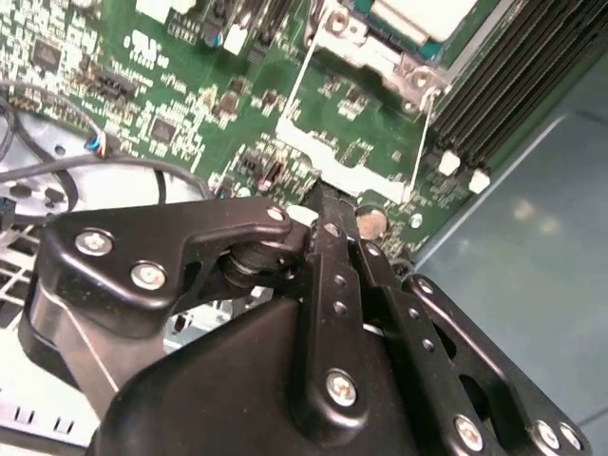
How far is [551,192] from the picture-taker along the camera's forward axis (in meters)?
0.169

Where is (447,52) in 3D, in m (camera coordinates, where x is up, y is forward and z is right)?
(0.079, 0.170, 0.066)

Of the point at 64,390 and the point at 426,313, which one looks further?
the point at 64,390

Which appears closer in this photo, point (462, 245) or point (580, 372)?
point (580, 372)

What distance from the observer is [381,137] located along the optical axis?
194 millimetres

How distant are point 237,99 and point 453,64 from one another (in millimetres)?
102

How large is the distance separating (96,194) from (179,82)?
0.095 m

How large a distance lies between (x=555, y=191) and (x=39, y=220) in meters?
0.264

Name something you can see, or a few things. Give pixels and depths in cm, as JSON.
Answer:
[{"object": "cpu cover", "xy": [357, 39], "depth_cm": 16.3}]

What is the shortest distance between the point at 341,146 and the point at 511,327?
0.376 ft

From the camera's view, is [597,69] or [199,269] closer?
[199,269]

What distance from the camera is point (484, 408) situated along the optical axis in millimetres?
92

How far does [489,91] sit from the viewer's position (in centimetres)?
17.8

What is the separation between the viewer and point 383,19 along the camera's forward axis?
15.8 centimetres

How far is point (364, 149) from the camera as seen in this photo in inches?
7.77

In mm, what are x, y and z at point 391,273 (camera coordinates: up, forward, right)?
(-15, 121, 29)

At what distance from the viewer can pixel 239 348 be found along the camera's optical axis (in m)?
0.068

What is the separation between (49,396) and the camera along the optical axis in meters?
0.179
